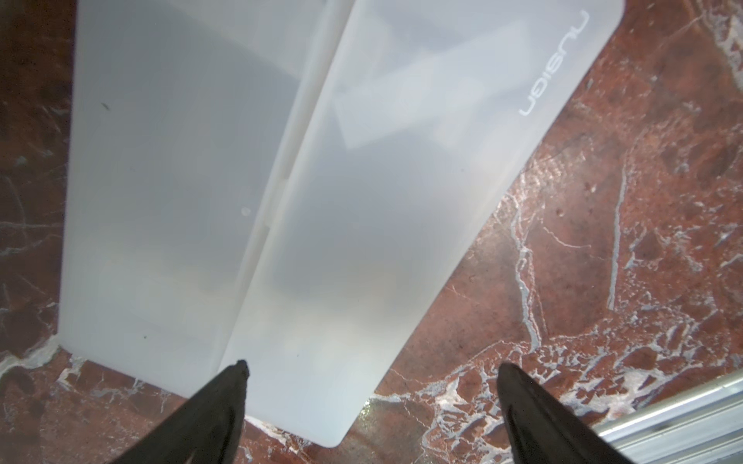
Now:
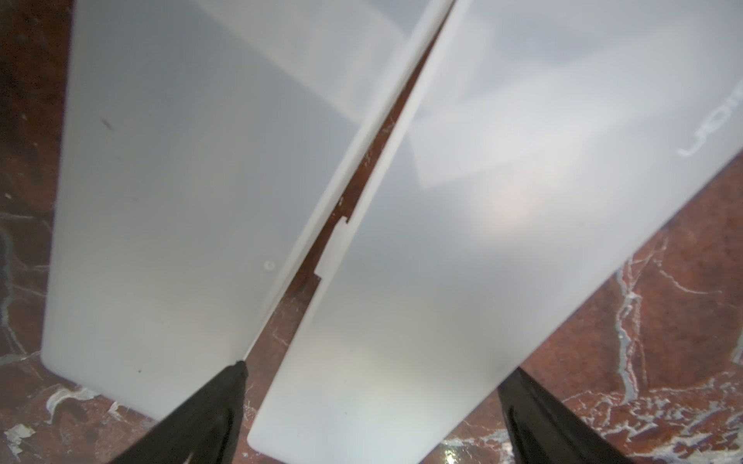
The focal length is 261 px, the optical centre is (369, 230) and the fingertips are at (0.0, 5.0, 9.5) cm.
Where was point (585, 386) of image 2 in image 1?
[498, 336]
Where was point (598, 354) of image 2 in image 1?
[505, 304]
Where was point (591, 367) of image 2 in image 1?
[501, 317]
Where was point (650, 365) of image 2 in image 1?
[547, 313]
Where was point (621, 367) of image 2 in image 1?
[525, 316]
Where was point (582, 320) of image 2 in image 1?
[488, 272]
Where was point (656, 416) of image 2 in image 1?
[558, 363]
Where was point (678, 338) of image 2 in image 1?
[565, 288]
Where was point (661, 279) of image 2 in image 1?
[545, 234]
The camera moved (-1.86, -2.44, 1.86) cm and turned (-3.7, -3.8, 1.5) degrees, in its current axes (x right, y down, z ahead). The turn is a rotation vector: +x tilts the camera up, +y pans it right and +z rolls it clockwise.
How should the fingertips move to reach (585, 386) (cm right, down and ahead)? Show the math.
In image 1: (498, 336)
Lens distortion: small
Corrected for the turn = (498, 336) rotated by (3.7, 3.8, -1.5) degrees = (519, 317)
Shift in y = 317 − 386 = -69 px
Pixels from centre = 317 − 230 = 87 px
Depth = (focal length × move down − pixels from centre × move ahead) ÷ shift = (261 × (-2.44) − 87 × 1.86) ÷ (-69) = (-636.84 − 161.82) ÷ (-69) = -798.66 ÷ (-69) = 11.6 cm
Right of the camera ≈ 9.6 cm
Down from the camera ≈ 6.6 cm
Offset = (right, down, depth) − fingertips = (9.6, 6.6, 11.6) − (0.0, 5.0, 9.5) = (9.6, 1.6, 2.1) cm
Would closing now pinch that exact spot? no
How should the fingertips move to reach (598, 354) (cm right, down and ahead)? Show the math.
In image 1: (505, 304)
Lens distortion: small
Corrected for the turn = (505, 304) rotated by (3.7, 3.8, -1.5) degrees = (527, 285)
Shift in x = 527 − 598 = -71 px
Pixels from centre = 527 − 369 = 158 px
Depth = (focal length × move right − pixels from centre × move ahead) ÷ shift = (261 × (-1.86) − 158 × 1.86) ÷ (-71) = (-485.46 − 293.88) ÷ (-71) = -779.34 ÷ (-71) = 11.0 cm
Right of the camera ≈ 9.7 cm
Down from the camera ≈ 4.9 cm
Offset = (right, down, depth) − fingertips = (9.7, 4.9, 11.0) − (0.0, 5.0, 9.5) = (9.7, -0.1, 1.5) cm
Would closing now pinch that exact spot? no
